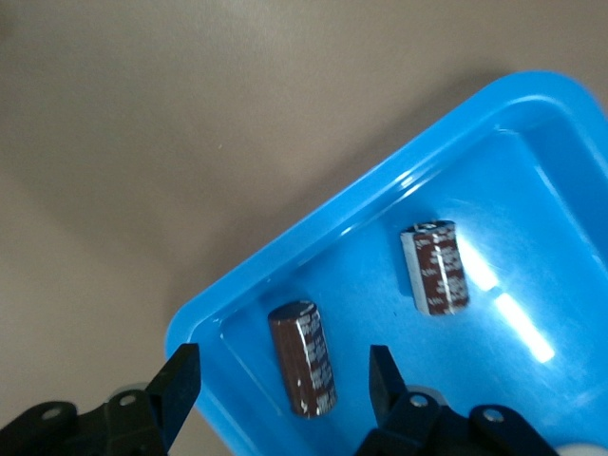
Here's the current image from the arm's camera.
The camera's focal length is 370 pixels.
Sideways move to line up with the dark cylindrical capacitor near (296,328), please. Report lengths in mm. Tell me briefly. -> Close to 5 mm to the right.
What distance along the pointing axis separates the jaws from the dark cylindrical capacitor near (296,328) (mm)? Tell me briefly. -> Approximately 38 mm.
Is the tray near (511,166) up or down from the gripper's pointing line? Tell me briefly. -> Shift up.
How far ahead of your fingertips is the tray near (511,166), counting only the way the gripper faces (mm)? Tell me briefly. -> About 51 mm.
